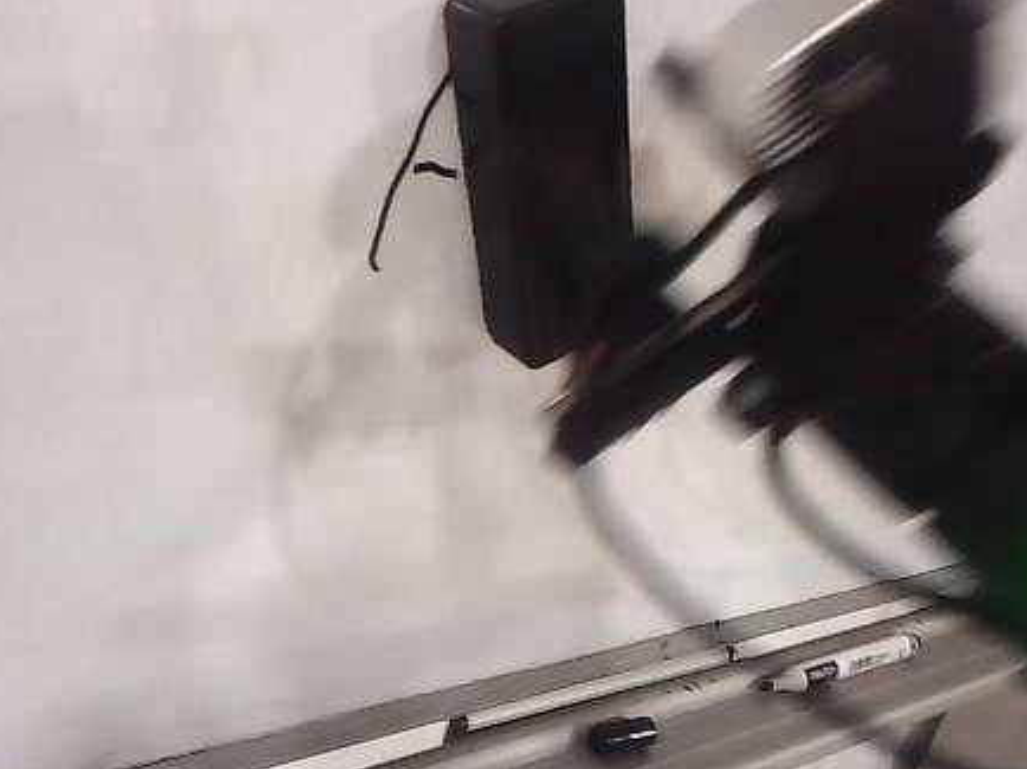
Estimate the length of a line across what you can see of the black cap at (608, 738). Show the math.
Actual size ≈ 4.0 cm
Edge pixels: (583, 745), (656, 727)
Apparent size = √((656 − 583)² + (745 − 727)²) = 75 px
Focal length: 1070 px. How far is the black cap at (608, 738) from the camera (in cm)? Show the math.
Distance = focal length × actual size / apparent size = 1070 × 4.0 / 75 = 57.1 cm
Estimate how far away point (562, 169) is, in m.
0.337
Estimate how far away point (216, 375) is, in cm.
34.3
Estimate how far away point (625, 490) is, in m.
0.491
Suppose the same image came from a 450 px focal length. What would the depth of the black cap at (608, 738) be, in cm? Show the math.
Distance = focal length × actual size / apparent size = 450 × 4.0 / 75 = 24.0 cm
